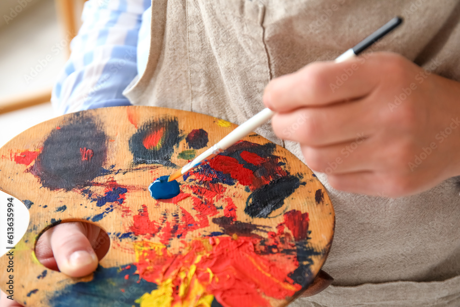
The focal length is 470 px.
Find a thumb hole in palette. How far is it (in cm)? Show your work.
Position in the image: (75, 242)
Edges: (35, 248), (107, 234)
Size in pixels = sqrt((107 - 35)**2 + (248 - 234)**2) = 73 px
Actual size ~ 4.6 cm
Distance from the camera = focal length * actual size / size in pixels = 470 * 4.6 / 73 = 29.6 cm
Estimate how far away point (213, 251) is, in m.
0.28
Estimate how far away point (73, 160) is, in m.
0.33
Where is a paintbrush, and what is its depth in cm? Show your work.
Position in the image: (269, 112)
Edges: (168, 181), (401, 19)
Size in pixels = sqrt((401 - 168)**2 + (181 - 19)**2) = 284 px
Actual size ~ 16.8 cm
Distance from the camera = focal length * actual size / size in pixels = 470 * 16.8 / 284 = 27.8 cm
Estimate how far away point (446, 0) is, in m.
0.27
